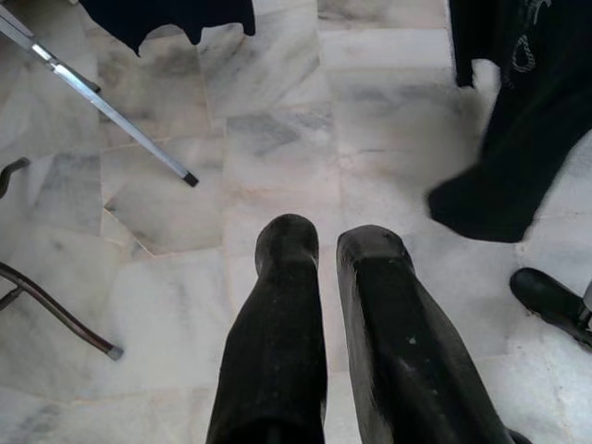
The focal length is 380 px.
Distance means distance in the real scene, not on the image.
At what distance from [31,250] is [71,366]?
0.311 m

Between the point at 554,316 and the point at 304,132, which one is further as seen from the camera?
the point at 304,132

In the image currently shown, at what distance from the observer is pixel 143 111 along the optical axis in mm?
976

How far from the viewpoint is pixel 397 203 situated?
2.541ft

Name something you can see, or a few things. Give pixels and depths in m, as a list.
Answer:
- rack leg (111, 111): 0.751 m
- marble floor (277, 139): 0.873 m

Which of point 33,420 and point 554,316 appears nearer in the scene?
point 554,316

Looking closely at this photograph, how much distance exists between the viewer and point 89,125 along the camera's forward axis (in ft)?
3.288

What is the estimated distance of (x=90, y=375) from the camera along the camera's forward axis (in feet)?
2.571

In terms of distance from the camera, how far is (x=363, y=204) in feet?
2.578

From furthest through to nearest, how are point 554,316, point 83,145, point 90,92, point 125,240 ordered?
point 83,145 > point 125,240 > point 90,92 > point 554,316

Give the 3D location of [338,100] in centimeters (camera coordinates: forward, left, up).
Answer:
(87.7, -9.2, 28.3)

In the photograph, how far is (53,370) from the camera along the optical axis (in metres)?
0.806

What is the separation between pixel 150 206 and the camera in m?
0.880

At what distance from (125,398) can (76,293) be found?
0.265m

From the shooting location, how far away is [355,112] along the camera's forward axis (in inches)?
33.83

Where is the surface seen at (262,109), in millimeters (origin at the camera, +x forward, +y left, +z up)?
(906, 88, 270)

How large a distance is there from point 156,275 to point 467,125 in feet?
2.470

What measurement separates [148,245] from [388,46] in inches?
28.75
